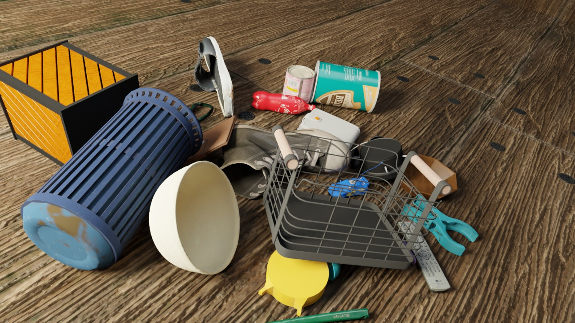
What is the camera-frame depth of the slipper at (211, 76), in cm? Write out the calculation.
Opposite edges: (200, 40), (229, 117)
True span across the view ≈ 18.3 cm
Apparent span = √((229 − 200)² + (117 − 40)²) = 82 px
Focal length ≈ 410 px
Distance = focal length × true span / apparent span = 410 × 18.3 / 82 = 91.5 cm
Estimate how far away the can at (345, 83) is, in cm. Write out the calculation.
Opposite edges: (315, 81), (379, 92)
True span across the view ≈ 15.3 cm
Apparent span = √((379 − 315)² + (92 − 81)²) = 65 px
Distance = focal length × true span / apparent span = 410 × 15.3 / 65 = 96.5 cm
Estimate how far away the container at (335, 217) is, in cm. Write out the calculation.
Opposite edges: (264, 192), (451, 192)
True span across the view ≈ 27.3 cm
Apparent span = 451 − 264 = 187 px
Distance = focal length × true span / apparent span = 410 × 27.3 / 187 = 59.9 cm
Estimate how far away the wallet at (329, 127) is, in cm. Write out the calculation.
Opposite edges: (303, 117), (359, 135)
True span across the view ≈ 12.2 cm
Apparent span = √((359 − 303)² + (135 − 117)²) = 59 px
Distance = focal length × true span / apparent span = 410 × 12.2 / 59 = 84.8 cm
